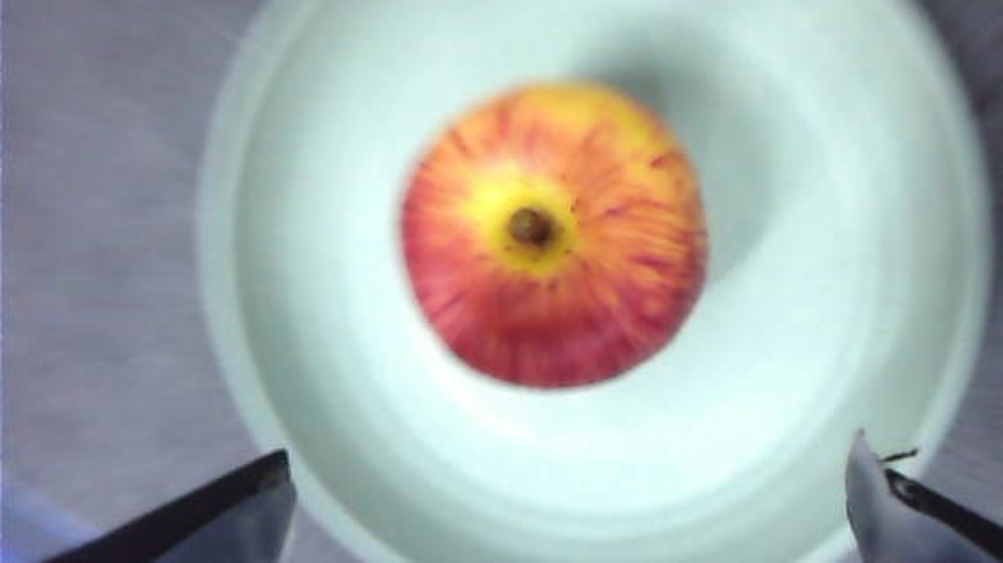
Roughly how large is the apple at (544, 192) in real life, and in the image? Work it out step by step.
True size ≈ 6.7 cm
Opposite edges: (524, 86), (583, 384)
Size in pixels = √((583 - 524)² + (384 - 86)²) = 304 px
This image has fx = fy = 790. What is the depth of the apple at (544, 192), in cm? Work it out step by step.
Distance = focal length · true size / size in pixels = 790 · 6.7 / 304 = 17.4 cm
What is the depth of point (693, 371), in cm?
23.4
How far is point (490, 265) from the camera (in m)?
0.172
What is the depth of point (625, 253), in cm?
16.7
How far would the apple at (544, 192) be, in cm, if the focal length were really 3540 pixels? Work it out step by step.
Distance = focal length · true size / size in pixels = 3540 · 6.7 / 304 = 78.0 cm
